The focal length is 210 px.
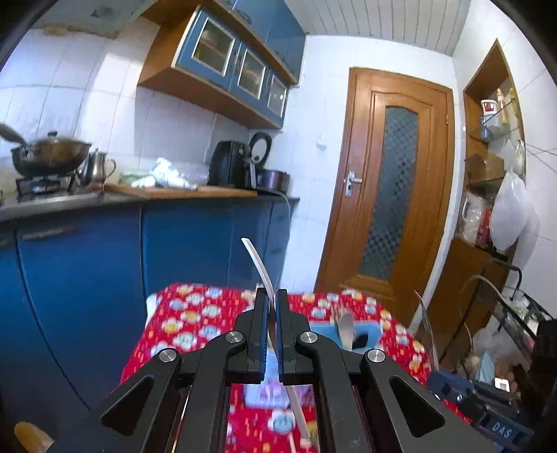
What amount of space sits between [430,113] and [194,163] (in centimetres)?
172.4

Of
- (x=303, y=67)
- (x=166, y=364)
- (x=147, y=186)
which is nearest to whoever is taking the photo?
(x=166, y=364)

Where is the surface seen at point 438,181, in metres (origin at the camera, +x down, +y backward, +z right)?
(-0.402, -1.147, 1.158)

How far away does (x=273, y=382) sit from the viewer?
0.212 meters

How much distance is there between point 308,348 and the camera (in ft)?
0.237

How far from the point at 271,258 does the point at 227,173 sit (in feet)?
2.106

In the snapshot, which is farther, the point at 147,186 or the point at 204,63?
the point at 204,63

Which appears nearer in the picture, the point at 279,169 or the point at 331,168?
the point at 331,168

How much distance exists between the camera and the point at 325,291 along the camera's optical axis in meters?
1.607

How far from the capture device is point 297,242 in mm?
1677

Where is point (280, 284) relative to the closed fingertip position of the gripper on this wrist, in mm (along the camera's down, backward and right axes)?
(356, -1661, 59)

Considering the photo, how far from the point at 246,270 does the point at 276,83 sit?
1.324 m

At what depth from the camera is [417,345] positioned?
36.6 cm

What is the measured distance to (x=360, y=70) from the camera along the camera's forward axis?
119.5 centimetres

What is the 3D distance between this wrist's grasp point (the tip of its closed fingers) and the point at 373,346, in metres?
0.252

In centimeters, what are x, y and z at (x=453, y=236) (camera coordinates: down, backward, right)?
(-1.2, -108.2, 121.4)

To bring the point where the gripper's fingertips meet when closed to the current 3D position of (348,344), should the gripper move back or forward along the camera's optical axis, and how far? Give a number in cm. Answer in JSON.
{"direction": "forward", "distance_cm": 13.6}

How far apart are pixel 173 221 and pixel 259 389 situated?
573 mm

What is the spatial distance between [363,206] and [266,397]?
1.409 meters

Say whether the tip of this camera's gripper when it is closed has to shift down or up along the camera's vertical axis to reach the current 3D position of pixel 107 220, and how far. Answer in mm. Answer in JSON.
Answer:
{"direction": "up", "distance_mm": 81}

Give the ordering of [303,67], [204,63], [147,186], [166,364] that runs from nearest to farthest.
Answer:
[166,364]
[147,186]
[204,63]
[303,67]

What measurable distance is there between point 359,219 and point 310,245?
43.0 cm

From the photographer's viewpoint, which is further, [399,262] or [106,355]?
[399,262]

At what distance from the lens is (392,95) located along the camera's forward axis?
114.6 centimetres

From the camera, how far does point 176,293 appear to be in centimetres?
46.0

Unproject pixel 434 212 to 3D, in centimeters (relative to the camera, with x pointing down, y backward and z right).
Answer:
(-18.2, -119.9, 113.0)

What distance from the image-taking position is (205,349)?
0.069 m
